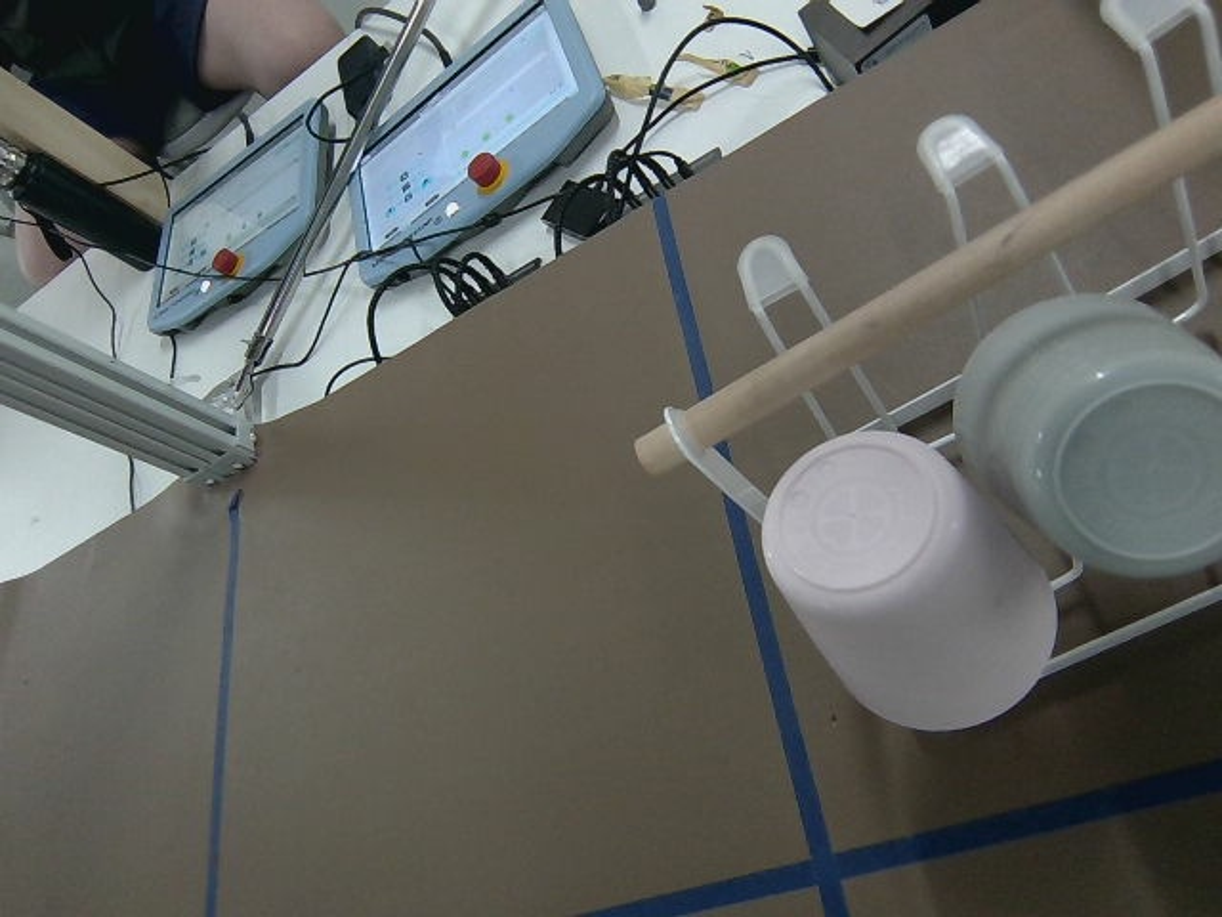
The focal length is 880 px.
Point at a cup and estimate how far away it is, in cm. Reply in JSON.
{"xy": [919, 597], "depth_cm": 22.7}
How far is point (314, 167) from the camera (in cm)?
100.5
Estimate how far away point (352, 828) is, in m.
0.509
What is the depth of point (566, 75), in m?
0.801
